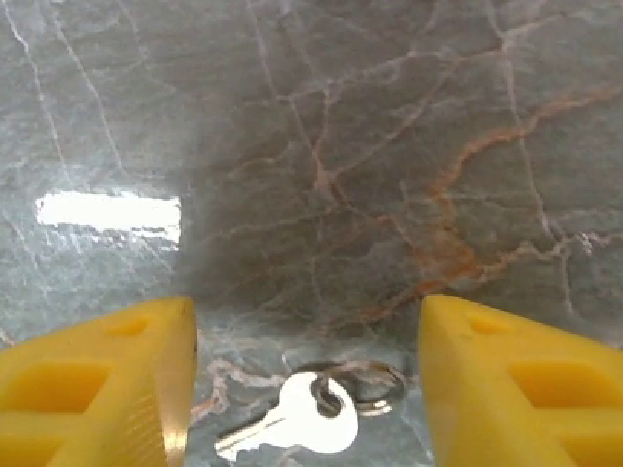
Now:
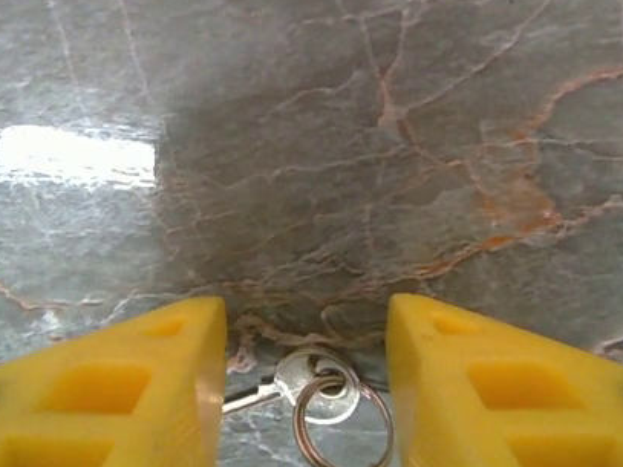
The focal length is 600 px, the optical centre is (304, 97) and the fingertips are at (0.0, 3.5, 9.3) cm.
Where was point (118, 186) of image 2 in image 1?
[102, 247]
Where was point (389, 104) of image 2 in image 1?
[321, 170]
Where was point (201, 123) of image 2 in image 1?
[166, 191]
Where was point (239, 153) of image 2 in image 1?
[199, 216]
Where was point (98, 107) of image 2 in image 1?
[82, 181]
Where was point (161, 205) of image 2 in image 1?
[138, 263]
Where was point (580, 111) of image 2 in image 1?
[484, 169]
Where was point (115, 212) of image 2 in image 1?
[100, 270]
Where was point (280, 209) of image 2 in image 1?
[238, 263]
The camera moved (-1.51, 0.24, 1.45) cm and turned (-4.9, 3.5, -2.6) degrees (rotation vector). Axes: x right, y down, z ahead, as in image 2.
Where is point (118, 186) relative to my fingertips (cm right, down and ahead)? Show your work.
Same point in image 1: (102, 247)
Lens distortion: small
With the camera's turn undone = (102, 247) rotated by (4.9, -3.5, 2.6) degrees = (59, 186)
Disparity in x = 59 − 118 = -59 px
Pixels from centre = 59 − 304 = -245 px
Depth = (focal length × move right − pixels from centre × move ahead) ÷ disparity = (600 × (-1.51) − (-245) × 1.45) ÷ (-59) = (-906 − (-355.25)) ÷ (-59) = -550.75 ÷ (-59) = 9.3 cm
Right of the camera = (x − centre x) × depth ÷ focal length = (118 − 304) × 9.3 ÷ 600 = -2.9 cm
Down from the camera = (y − centre y) × depth ÷ focal length = (186 − 97) × 9.3 ÷ 600 = 1.4 cm
From the fingertips = (right, down, depth) − fingertips = (-2.9, 1.4, 9.3) − (0.0, 3.5, 9.3) = (-2.9, -2.1, 0.0) cm
Between the fingers? no
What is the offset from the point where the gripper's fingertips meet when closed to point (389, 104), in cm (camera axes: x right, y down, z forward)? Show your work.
Same point in image 1: (321, 170)
Lens distortion: small
With the camera's turn undone = (321, 170) rotated by (4.9, -3.5, 2.6) degrees = (282, 118)
Disparity in x = 282 − 389 = -107 px
Pixels from centre = 282 − 304 = -22 px
Depth = (focal length × move right − pixels from centre × move ahead) ÷ disparity = (600 × (-1.51) − (-22) × 1.45) ÷ (-107) = (-906 − (-31.9)) ÷ (-107) = -874.1 ÷ (-107) = 8.2 cm
Right of the camera = (x − centre x) × depth ÷ focal length = (389 − 304) × 8.2 ÷ 600 = 1.2 cm
Down from the camera = (y − centre y) × depth ÷ focal length = (104 − 97) × 8.2 ÷ 600 = 0.1 cm
From the fingertips = (right, down, depth) − fingertips = (1.2, 0.1, 8.2) − (0.0, 3.5, 9.3) = (1.2, -3.4, -1.1) cm
Between the fingers? no
